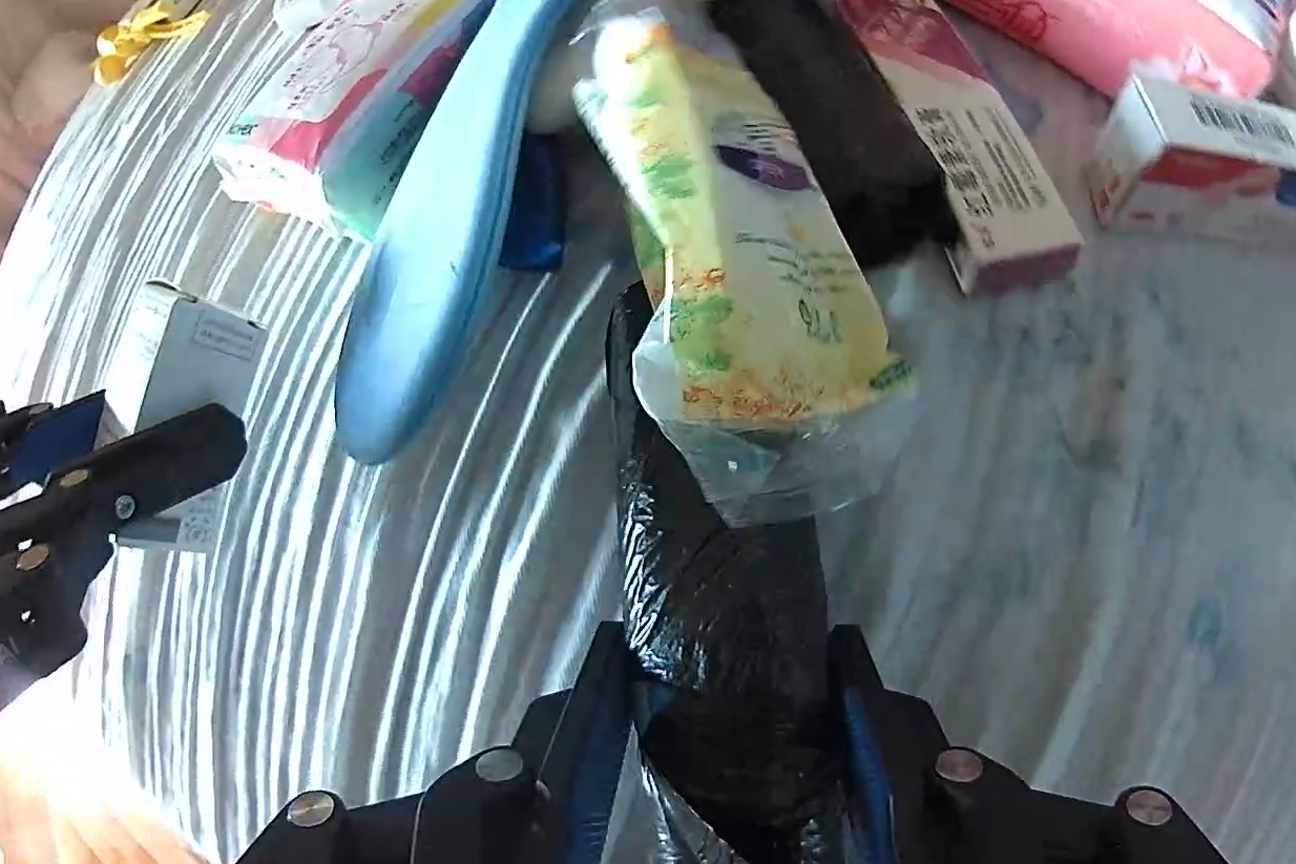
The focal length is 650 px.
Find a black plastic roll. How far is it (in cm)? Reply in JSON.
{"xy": [733, 754], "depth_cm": 9.6}
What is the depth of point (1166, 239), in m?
0.138
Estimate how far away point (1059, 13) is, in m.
0.134
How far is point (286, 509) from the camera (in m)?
0.155
